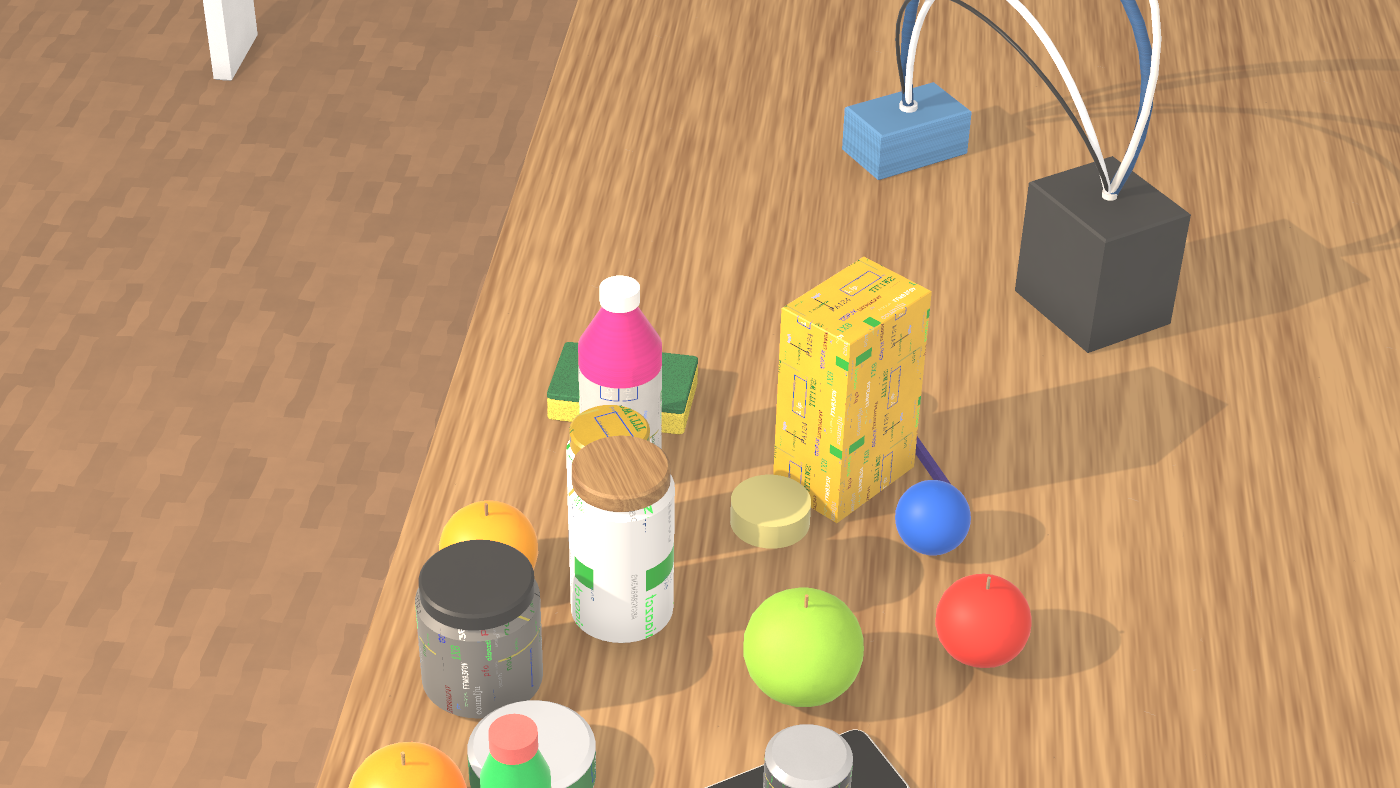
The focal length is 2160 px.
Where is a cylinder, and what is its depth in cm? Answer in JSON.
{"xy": [770, 511], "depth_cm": 163.6}
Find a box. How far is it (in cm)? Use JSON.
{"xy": [850, 385], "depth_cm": 158.0}
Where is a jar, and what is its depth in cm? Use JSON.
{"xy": [479, 628], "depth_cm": 143.6}
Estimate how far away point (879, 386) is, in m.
1.614
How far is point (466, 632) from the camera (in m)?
1.440
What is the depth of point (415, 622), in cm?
156.6
